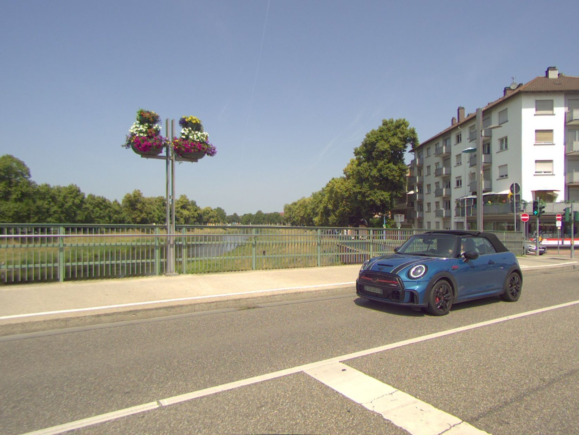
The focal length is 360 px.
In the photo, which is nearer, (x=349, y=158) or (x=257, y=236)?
(x=257, y=236)

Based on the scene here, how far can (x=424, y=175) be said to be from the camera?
58.3 meters

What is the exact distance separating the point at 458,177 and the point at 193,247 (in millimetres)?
47975

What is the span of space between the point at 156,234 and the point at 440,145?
160 ft

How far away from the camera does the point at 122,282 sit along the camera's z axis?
7921 mm

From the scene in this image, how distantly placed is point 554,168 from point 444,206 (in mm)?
15541

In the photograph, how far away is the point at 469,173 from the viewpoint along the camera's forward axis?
44.9 metres

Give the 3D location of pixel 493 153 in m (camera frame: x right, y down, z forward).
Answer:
(22.54, -6.85, 39.82)

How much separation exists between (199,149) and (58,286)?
453cm

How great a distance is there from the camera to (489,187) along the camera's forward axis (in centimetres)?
4040

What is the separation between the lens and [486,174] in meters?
41.3

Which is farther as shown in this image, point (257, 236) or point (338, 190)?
point (338, 190)

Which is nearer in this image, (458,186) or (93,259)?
(93,259)

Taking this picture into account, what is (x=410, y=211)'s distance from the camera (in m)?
61.3

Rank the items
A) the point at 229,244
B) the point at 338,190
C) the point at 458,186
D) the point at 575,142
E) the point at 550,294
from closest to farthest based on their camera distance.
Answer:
1. the point at 550,294
2. the point at 229,244
3. the point at 575,142
4. the point at 458,186
5. the point at 338,190

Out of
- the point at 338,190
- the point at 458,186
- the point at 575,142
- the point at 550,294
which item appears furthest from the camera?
the point at 338,190

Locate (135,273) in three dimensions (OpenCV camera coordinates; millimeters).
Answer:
(-3968, 1387, 9081)

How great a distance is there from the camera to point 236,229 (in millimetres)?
10476

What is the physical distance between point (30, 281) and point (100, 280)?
1486 millimetres

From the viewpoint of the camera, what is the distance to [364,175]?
2181 inches

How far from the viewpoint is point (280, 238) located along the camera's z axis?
37.0 feet

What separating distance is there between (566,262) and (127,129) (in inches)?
692

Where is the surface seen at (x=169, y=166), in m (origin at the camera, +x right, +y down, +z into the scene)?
(-3.22, -1.31, 9.50)
